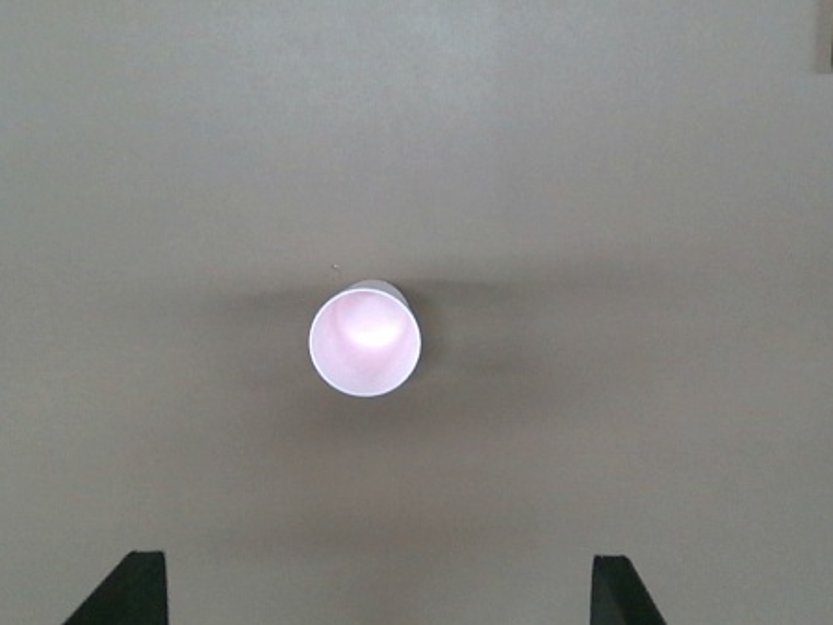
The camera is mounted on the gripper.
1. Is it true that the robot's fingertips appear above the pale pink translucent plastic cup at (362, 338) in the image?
No
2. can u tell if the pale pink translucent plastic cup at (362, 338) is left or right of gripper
Left
